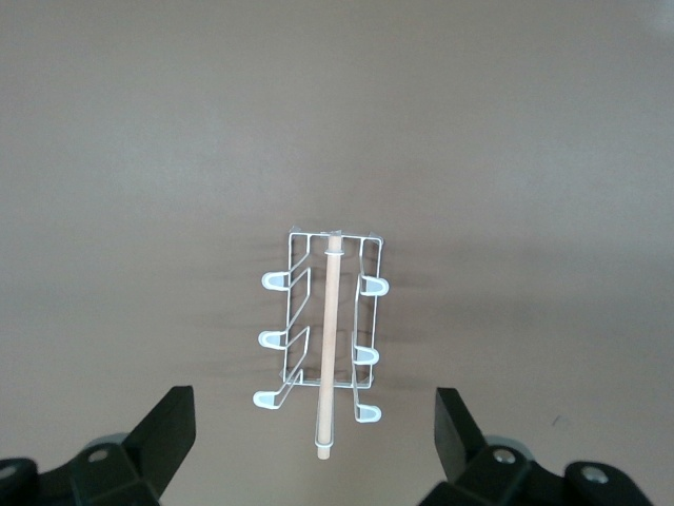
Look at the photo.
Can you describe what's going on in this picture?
A small white rack-like object with looped arms on both sides and a pale rod down its middle sits alone on a plain greyish-beige surface. Two black gripper fingers reach in from the bottom corners, one on either side. Soft shadows spread out around the object.
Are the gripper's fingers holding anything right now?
No, the gripper's fingers are open and empty.
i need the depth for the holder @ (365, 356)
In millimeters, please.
Estimated at 458 mm.
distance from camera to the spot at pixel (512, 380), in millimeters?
Roughly 626 mm from the viewpoint.
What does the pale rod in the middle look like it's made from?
Light-coloured wood
